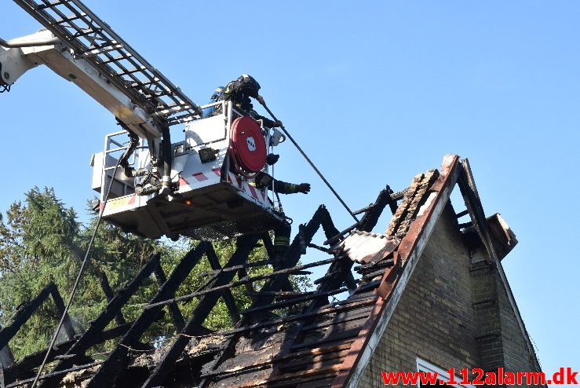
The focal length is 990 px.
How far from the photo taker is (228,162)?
48.3 ft

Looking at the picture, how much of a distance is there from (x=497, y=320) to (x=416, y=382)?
2313 millimetres

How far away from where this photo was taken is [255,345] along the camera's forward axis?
12.8m

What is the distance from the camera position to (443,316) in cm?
1323

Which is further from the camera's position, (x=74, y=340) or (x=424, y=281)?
(x=74, y=340)

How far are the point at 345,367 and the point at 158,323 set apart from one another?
19.8 metres

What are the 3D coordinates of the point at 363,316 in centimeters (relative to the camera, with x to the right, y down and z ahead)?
(88, 146, 1177)

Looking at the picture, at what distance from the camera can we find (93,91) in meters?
13.0

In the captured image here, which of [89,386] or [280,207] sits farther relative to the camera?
[280,207]

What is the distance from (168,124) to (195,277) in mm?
16080

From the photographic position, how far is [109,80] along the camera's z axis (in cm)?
1305

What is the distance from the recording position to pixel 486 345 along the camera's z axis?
1366cm

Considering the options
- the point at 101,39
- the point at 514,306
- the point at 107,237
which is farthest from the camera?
the point at 107,237

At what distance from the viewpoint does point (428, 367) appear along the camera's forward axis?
40.6ft

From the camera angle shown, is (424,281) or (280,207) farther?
(280,207)

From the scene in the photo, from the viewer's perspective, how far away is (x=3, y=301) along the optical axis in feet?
105

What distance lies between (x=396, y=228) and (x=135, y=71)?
4074 millimetres

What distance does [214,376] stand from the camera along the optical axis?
12391mm

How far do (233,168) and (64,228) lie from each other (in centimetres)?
1945

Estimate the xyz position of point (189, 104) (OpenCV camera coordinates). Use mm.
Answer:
(-1432, -1270, 14055)

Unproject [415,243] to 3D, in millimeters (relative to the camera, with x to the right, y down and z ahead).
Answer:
(1610, 639, 12641)

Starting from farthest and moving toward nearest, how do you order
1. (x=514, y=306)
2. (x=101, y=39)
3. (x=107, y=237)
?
1. (x=107, y=237)
2. (x=514, y=306)
3. (x=101, y=39)

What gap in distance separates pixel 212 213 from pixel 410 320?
4376 millimetres
